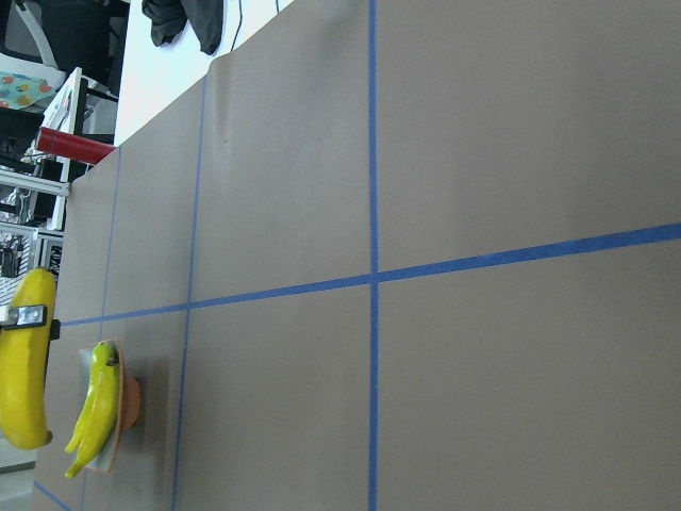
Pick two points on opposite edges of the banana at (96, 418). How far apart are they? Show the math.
Actual size ≈ 17.5 cm
Edge pixels: (86, 464), (113, 348)
Size in the image = sqrt((113 - 86)^2 + (464 - 348)^2) = 119 px
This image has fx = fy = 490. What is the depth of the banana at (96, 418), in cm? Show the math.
Depth = focal length * actual size / size in the image = 490 * 17.5 / 119 = 72.1 cm
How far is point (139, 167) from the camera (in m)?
1.04
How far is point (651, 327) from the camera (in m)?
0.32
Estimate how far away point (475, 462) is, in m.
0.40
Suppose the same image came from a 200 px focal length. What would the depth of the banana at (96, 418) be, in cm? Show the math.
Depth = focal length * actual size / size in the image = 200 * 17.5 / 119 = 29.4 cm
